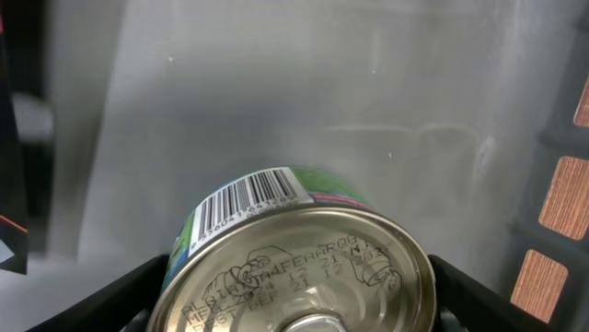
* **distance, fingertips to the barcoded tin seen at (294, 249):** 33 mm
